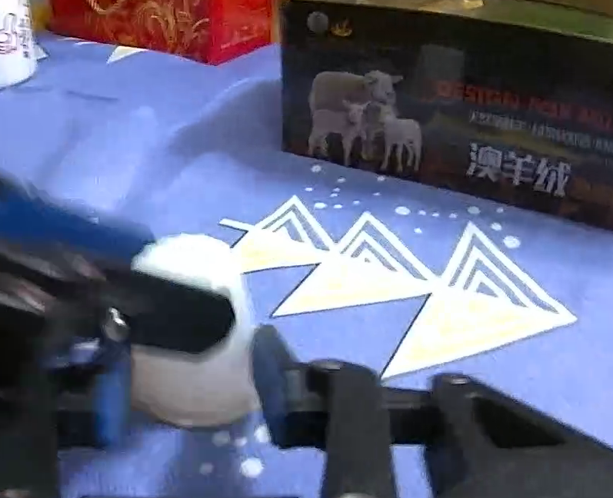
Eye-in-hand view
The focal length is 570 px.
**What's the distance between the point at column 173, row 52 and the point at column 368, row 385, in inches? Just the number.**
16.9

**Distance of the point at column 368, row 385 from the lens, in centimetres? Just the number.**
9.4

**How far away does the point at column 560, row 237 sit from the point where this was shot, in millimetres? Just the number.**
232

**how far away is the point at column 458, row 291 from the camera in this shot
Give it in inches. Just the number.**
8.1

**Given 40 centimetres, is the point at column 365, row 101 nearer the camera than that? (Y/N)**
Y

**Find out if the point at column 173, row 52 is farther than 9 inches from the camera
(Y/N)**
Y

